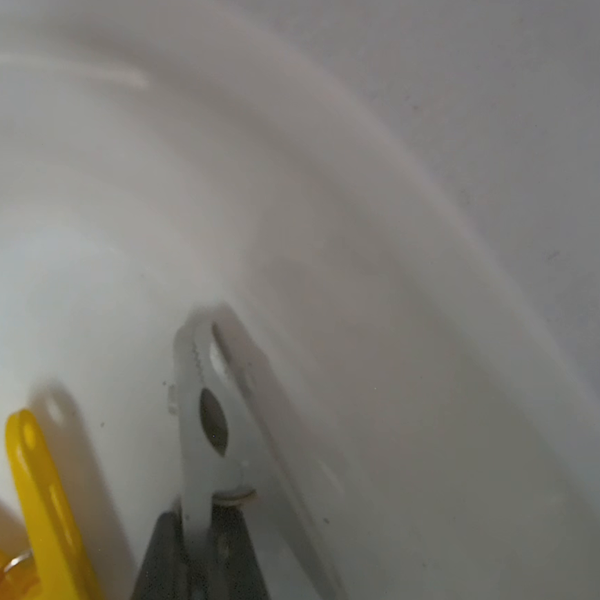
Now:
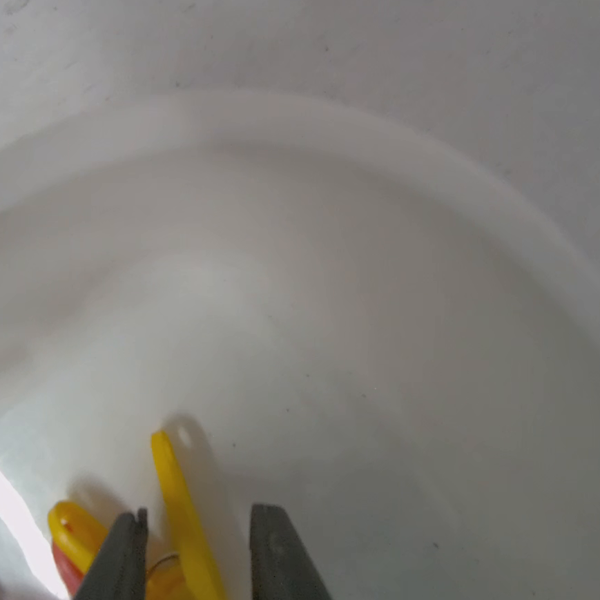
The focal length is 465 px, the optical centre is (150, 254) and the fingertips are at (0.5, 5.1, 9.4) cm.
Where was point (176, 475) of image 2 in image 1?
[37, 459]
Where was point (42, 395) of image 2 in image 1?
out of view
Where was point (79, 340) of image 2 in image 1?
out of view
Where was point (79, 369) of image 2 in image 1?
out of view
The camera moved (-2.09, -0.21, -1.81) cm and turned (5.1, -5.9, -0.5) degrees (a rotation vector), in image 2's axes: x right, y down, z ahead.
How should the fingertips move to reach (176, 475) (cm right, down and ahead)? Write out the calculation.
Match in image 1: (37, 459)
Lens distortion: small
With the camera's turn undone = (37, 459) rotated by (-5.1, 5.9, 0.5) degrees = (81, 505)
Parallax in x = 81 - 176 = -95 px
Pixels from centre = 81 - 150 = -69 px
Depth = (focal length * move right - pixels from centre * move ahead) / parallax = (465 * (-2.09) - (-69) * (-1.81)) / (-95) = (-971.85 - 124.89) / (-95) = -1096.74 / (-95) = 11.5 cm
Right of the camera ~ 0.6 cm
Down from the camera ~ 5.1 cm
From the fingertips = (right, down, depth) - fingertips = (0.6, 5.1, 11.5) - (0.5, 5.1, 9.4) = (0.1, 0.0, 2.1) cm
Between the fingers? no
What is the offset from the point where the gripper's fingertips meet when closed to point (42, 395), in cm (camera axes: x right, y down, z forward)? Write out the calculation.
Match in image 1: out of view, so can't triangulate
Depth ~ 11.3 cm
Right of the camera ~ -2.6 cm
Down from the camera ~ 3.2 cm
From the fingertips = (right, down, depth) - fingertips = (-2.6, 3.2, 11.3) - (0.5, 5.1, 9.4) = (-3.1, -1.9, 1.9) cm
Between the fingers? no
